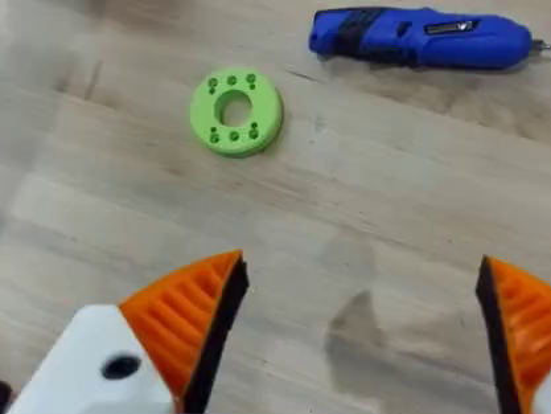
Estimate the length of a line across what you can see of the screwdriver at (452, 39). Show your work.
Physical size ≈ 22.8 cm
Endpoints: (310, 32), (547, 44)
Size in the image = √((547 - 310)² + (44 - 32)²) = 237 px
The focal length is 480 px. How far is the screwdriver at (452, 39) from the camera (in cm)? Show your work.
Depth = focal length · physical size / size in the image = 480 · 22.8 / 237 = 46.2 cm
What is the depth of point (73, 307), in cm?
47.5
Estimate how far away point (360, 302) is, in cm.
44.8
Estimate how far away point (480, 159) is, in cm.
45.8
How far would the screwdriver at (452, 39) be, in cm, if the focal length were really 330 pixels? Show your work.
Depth = focal length · physical size / size in the image = 330 · 22.8 / 237 = 31.7 cm
